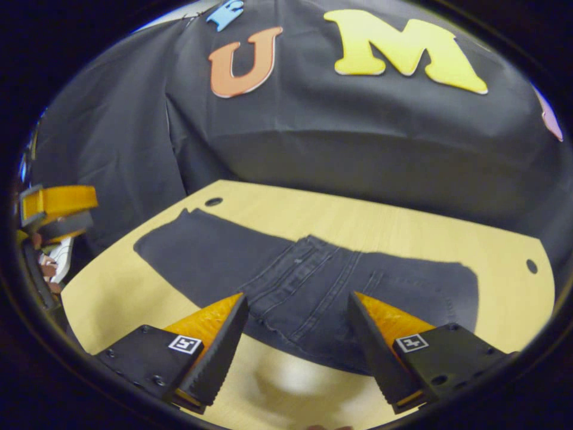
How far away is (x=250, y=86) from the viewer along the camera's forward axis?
483mm

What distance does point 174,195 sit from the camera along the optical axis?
861 mm

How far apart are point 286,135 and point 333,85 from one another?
0.22 metres

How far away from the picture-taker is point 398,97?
309 mm

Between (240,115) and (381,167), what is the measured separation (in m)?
0.49

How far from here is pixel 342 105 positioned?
399mm

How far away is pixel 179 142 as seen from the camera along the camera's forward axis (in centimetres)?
76.3

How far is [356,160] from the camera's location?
46.7cm

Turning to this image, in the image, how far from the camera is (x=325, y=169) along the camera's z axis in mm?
529

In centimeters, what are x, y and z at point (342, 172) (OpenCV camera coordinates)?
(15.5, -13.7, 50.8)

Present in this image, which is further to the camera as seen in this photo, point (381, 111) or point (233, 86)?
point (233, 86)

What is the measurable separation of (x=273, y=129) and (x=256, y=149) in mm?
109

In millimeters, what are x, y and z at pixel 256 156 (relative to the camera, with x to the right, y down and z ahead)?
(-104, -229, 630)

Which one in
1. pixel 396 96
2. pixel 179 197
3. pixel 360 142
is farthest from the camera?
pixel 179 197

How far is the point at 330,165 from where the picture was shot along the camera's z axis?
1.692ft

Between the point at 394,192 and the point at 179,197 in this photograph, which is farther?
the point at 179,197

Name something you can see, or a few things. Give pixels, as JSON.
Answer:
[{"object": "tabletop", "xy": [427, 233]}]

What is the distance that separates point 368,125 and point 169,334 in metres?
0.53
